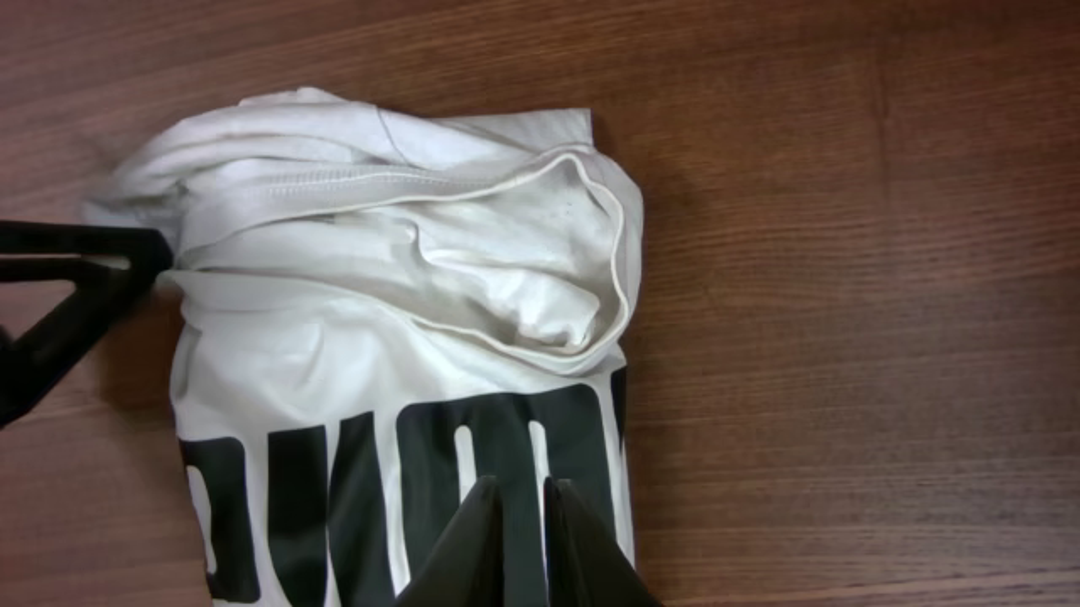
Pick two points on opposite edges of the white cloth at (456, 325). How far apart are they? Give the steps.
Physical span ≈ 19.7 cm
Opposite edges: (174, 366), (635, 300)
Span in the image = sqrt((635 - 174)^2 + (366 - 300)^2) = 466 px
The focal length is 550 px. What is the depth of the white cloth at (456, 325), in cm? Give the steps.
Distance from the camera = focal length * physical span / span in the image = 550 * 19.7 / 466 = 23.3 cm
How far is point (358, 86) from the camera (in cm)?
24.6
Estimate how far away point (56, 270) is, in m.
0.222
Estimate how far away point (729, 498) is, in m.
0.232
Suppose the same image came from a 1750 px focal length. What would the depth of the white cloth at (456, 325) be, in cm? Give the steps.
Distance from the camera = focal length * physical span / span in the image = 1750 * 19.7 / 466 = 74.0 cm
